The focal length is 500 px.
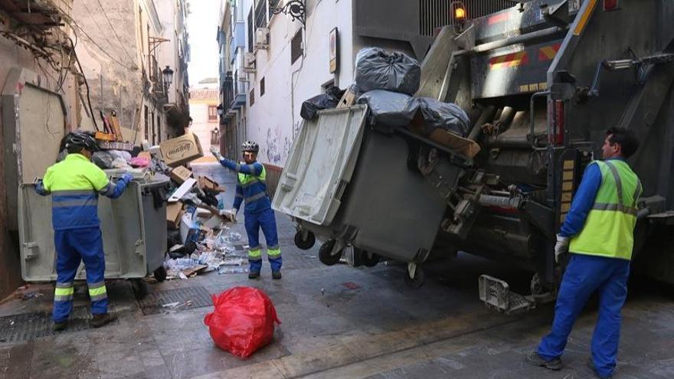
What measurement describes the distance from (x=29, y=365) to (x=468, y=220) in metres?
3.16

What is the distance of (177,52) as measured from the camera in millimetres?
27875

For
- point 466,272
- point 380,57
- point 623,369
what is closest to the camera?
point 623,369

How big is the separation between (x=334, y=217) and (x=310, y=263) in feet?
9.11

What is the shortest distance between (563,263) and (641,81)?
1493mm

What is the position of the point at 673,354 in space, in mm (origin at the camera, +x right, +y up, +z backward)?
(2205, -1079, -3275)

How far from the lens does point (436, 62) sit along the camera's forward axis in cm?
464

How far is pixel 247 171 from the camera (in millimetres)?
5203

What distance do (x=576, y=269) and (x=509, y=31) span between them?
2.23m

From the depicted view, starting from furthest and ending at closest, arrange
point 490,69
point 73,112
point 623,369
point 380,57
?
1. point 73,112
2. point 490,69
3. point 380,57
4. point 623,369

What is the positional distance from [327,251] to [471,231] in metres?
1.18

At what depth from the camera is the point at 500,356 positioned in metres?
3.36

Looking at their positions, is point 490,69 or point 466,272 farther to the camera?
point 466,272

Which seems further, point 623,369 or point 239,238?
point 239,238

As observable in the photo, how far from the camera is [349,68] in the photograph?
24.1 feet

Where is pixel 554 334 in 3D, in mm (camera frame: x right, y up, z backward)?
(1347, -895, -3090)

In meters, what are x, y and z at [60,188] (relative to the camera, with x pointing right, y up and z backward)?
(-2.13, 0.01, -3.84)

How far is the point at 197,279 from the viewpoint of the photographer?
5.39 metres

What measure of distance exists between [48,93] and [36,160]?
93 centimetres

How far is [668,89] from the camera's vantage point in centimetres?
381

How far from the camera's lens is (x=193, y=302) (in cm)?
459

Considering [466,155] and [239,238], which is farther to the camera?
[239,238]

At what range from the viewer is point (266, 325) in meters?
3.48
